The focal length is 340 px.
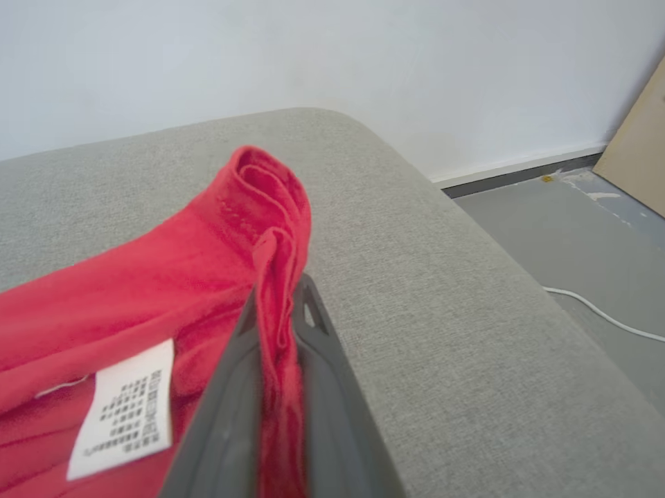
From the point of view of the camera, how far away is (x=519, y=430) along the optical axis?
15.5 centimetres

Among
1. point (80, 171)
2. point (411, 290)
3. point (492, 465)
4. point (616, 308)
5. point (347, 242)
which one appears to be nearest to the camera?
point (492, 465)

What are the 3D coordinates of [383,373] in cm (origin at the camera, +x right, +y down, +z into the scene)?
(2.6, 6.3, 17.2)

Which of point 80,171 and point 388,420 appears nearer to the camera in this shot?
point 388,420

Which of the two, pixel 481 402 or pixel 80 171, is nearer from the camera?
pixel 481 402

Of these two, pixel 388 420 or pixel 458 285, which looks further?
pixel 458 285

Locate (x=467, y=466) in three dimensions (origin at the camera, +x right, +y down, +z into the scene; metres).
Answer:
(0.058, 0.093, 0.142)

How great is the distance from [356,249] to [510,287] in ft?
0.327

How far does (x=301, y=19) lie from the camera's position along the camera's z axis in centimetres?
47.1

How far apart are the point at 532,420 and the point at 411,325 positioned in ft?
0.231

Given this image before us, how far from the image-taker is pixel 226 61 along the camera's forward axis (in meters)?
0.462

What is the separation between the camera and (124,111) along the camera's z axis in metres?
0.433

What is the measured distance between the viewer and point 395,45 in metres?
0.558

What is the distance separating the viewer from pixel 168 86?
1.454 ft

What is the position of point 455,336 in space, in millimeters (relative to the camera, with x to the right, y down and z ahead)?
(68, 48, 191)

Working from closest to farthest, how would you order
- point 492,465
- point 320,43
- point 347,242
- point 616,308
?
point 492,465 → point 347,242 → point 320,43 → point 616,308

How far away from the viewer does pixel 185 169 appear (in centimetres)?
30.6

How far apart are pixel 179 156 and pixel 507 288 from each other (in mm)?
301

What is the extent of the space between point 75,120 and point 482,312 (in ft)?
1.682

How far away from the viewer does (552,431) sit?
6.11 inches

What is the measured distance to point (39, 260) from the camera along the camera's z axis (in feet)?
0.686

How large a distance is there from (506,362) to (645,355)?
0.652 meters

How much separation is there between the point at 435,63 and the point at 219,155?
1.494ft
